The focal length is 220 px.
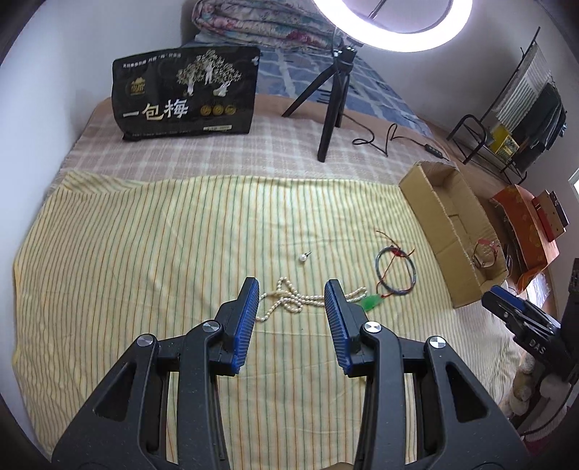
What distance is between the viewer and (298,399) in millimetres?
176

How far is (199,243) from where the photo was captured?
235 mm

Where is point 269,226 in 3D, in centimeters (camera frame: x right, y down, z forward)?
(-2.5, -0.2, 26.9)

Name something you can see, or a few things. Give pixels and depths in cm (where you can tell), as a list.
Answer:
- loose pearl stud [302, 257]: 25.6 cm
- green pendant [371, 302]: 24.7 cm
- striped cloth [127, 253]: 20.1 cm
- pearl strand [290, 302]
- wire hoop [395, 268]

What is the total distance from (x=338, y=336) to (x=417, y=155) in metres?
0.543

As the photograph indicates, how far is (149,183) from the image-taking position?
9.90 inches

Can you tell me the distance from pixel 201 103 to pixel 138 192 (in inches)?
6.43

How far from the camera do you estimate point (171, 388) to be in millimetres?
151

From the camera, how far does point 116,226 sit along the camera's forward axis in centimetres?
21.1

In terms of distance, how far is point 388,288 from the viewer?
26.2cm

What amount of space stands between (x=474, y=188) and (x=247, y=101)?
1.729m

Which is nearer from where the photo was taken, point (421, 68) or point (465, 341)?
point (465, 341)

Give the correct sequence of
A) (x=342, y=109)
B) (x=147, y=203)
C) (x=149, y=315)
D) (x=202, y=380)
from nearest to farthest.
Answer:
(x=202, y=380) → (x=149, y=315) → (x=147, y=203) → (x=342, y=109)

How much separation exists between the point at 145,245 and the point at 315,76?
2.422ft

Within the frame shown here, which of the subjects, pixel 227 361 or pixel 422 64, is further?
pixel 422 64

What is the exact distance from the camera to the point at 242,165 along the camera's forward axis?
0.310 metres

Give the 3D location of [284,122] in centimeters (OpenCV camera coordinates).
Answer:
(-1.1, -20.3, 39.6)

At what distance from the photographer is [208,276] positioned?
21.9 cm
